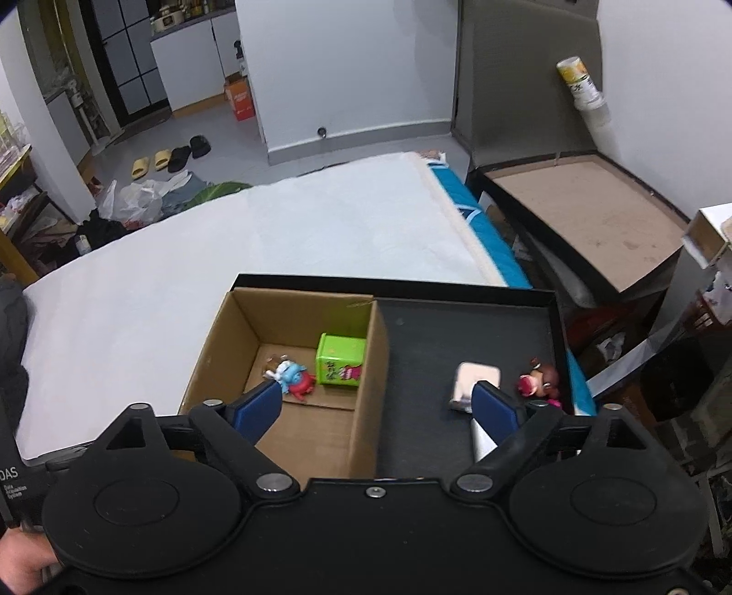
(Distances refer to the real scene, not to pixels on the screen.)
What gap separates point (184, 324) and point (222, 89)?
2.490 meters

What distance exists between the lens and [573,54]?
0.545 metres

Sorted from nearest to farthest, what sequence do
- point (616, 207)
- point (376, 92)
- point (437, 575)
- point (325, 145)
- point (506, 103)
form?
point (437, 575) < point (616, 207) < point (506, 103) < point (376, 92) < point (325, 145)

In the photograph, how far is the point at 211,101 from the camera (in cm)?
207.7

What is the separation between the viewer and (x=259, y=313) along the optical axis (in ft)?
1.158

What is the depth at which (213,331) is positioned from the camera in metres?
0.299

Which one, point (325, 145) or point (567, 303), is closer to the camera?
point (567, 303)

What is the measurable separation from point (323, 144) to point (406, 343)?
138.4 centimetres

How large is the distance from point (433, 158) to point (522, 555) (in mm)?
672

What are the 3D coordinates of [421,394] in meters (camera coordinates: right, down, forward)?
(0.049, 0.097, 0.355)

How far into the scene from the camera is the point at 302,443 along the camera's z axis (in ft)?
1.057

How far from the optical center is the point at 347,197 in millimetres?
560

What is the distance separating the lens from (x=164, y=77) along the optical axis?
1773mm

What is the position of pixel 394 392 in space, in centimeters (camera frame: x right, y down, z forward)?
(1.9, 9.5, 36.0)

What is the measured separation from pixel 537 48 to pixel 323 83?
1.010 m

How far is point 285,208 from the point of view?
0.559 metres

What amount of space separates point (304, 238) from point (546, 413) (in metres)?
0.474

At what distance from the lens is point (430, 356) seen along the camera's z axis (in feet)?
1.249

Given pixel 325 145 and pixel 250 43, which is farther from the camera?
pixel 325 145

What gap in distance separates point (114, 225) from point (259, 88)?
0.856 metres

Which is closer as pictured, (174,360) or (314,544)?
(314,544)

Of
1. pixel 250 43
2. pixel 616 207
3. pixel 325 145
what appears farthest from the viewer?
pixel 325 145

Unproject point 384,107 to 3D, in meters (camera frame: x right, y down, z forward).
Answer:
(0.038, -0.922, 1.422)
